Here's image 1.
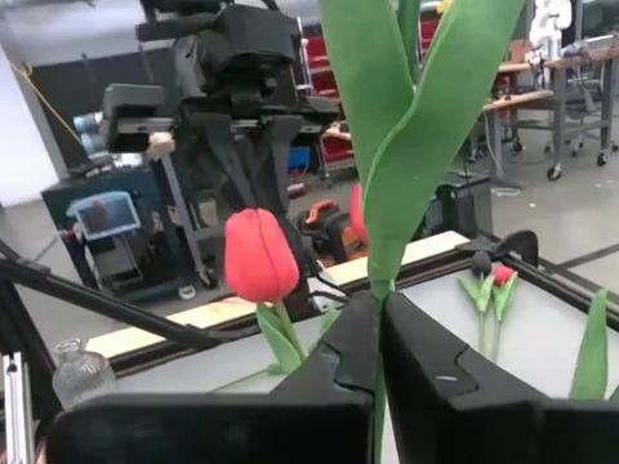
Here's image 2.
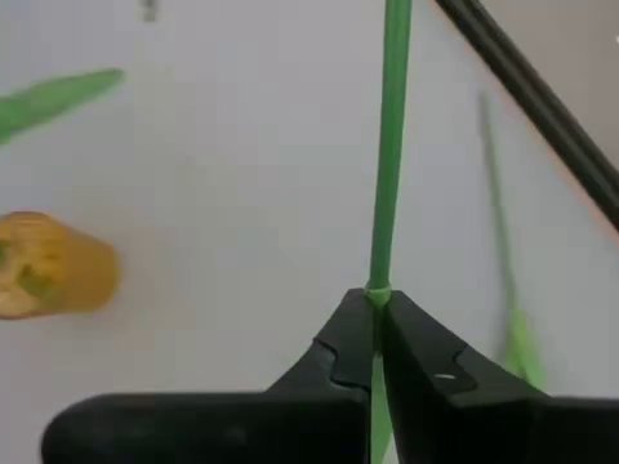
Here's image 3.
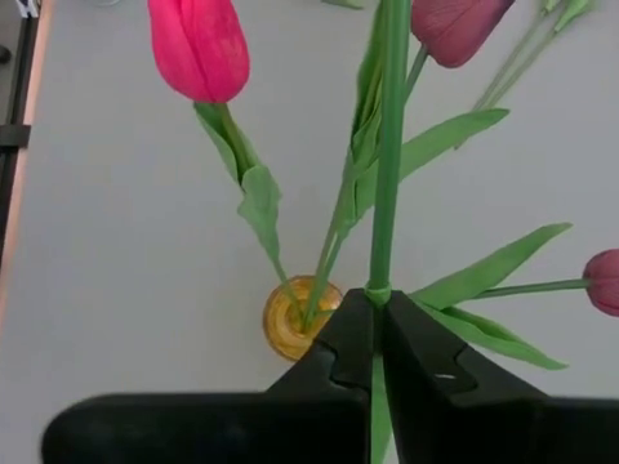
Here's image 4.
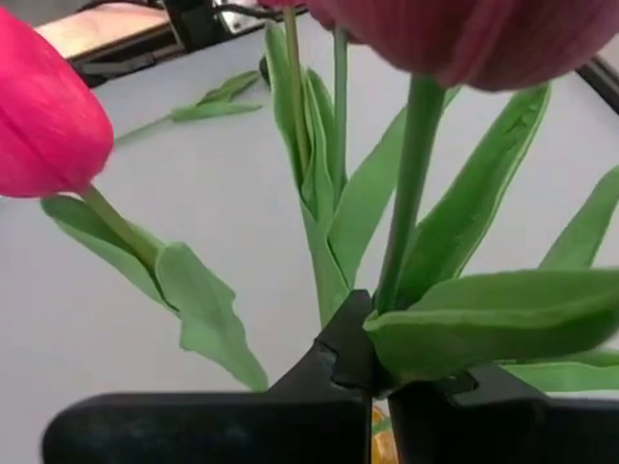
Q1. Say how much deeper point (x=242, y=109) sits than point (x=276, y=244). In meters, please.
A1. Roughly 0.08 metres.

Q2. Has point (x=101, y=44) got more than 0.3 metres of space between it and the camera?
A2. Yes.

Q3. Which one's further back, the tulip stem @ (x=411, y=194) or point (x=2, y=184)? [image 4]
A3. Point (x=2, y=184).

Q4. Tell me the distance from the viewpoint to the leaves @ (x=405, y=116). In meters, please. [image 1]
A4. Roughly 0.09 metres.

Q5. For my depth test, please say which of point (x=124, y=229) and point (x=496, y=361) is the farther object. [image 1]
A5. Point (x=124, y=229).

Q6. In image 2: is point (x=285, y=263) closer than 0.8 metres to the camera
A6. Yes.

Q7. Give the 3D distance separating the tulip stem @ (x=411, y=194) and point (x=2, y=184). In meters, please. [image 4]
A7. Roughly 0.10 metres.

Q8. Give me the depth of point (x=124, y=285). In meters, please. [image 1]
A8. Roughly 2.74 metres.

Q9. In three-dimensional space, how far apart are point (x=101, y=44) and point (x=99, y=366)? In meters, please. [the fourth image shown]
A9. Roughly 0.40 metres.

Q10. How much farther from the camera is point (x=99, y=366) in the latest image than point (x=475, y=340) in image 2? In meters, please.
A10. 0.06 metres.

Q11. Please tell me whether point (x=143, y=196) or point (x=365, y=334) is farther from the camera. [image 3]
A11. Point (x=143, y=196).

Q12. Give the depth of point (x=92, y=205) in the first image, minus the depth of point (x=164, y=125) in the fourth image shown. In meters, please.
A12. 1.90 metres.

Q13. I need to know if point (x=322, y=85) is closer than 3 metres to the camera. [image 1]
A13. No.

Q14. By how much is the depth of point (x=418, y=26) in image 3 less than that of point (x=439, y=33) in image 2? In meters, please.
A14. 0.20 metres.

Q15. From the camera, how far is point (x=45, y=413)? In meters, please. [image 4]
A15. Roughly 0.37 metres.

